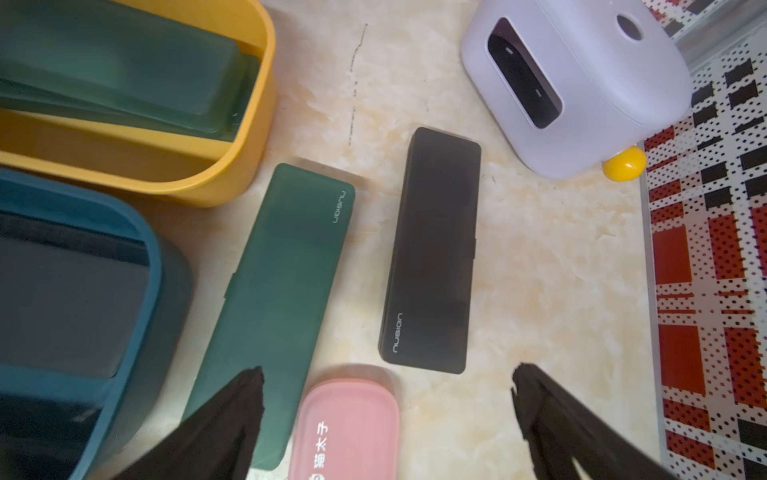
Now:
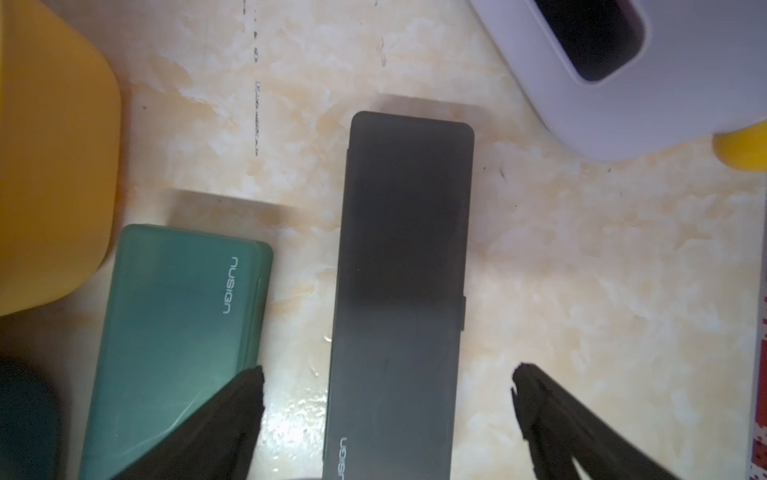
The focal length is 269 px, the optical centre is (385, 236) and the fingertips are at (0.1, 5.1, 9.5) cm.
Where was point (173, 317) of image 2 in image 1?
[299, 221]
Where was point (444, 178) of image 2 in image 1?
[465, 170]
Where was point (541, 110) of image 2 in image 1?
[516, 146]
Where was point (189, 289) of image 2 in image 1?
[312, 205]
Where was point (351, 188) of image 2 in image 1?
[412, 166]
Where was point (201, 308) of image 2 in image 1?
[317, 218]
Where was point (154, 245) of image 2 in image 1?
[295, 177]
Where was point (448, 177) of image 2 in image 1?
[467, 169]
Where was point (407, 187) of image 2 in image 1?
[444, 171]
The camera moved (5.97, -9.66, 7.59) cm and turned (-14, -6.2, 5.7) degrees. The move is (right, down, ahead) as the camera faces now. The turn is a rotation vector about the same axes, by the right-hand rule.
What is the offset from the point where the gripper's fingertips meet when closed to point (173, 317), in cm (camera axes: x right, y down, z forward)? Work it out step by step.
Same point in image 1: (299, 221)
Lens distortion: small
Without the rotation = (299, 221) rotated by (14, 6.2, -5.7) degrees = (323, 162)
Shift in y = 162 - 317 = -155 px
Pixels from centre = 162 - 236 = -74 px
Depth = (focal length * move down - pixels from centre * move ahead) / shift = (269 * (-9.66) - (-74) * 7.59) / (-155) = (-2598.54 - (-561.66)) / (-155) = -2036.88 / (-155) = 13.1 cm
Right of the camera: about -10.4 cm
Down from the camera: about 3.7 cm
From the fingertips = (right, down, depth) - fingertips = (-10.4, 3.7, 13.1) - (0.1, 5.1, 9.5) = (-10.5, -1.4, 3.6) cm
Is that point where the fingertips would close? no
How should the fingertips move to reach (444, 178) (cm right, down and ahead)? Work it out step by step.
Same point in image 1: (465, 170)
Lens distortion: small
Without the rotation = (465, 170) rotated by (14, 6.2, -5.7) degrees = (497, 79)
Shift in y = 79 - 178 = -99 px
Pixels from centre = 79 - 236 = -157 px
Depth = (focal length * move down - pixels from centre * move ahead) / shift = (269 * (-9.66) - (-157) * 7.59) / (-99) = (-2598.54 - (-1191.63)) / (-99) = -1406.91 / (-99) = 14.2 cm
Right of the camera: about 3.1 cm
Down from the camera: about -2.8 cm
From the fingertips = (right, down, depth) - fingertips = (3.1, -2.8, 14.2) - (0.1, 5.1, 9.5) = (3.0, -7.9, 4.7) cm
Is that point where the fingertips would close? no
